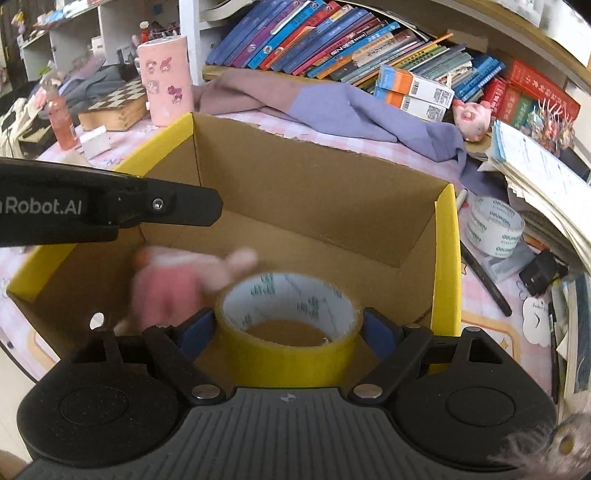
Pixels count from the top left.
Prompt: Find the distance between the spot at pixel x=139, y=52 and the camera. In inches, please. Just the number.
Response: 12.9

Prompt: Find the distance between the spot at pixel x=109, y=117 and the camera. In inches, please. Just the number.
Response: 16.0

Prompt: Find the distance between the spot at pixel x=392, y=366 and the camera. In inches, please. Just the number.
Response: 2.6

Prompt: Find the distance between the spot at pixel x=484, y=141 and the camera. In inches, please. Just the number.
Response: 15.0

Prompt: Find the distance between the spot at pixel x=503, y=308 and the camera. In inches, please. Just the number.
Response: 9.5

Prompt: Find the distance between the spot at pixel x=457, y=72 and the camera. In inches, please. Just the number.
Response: 15.4

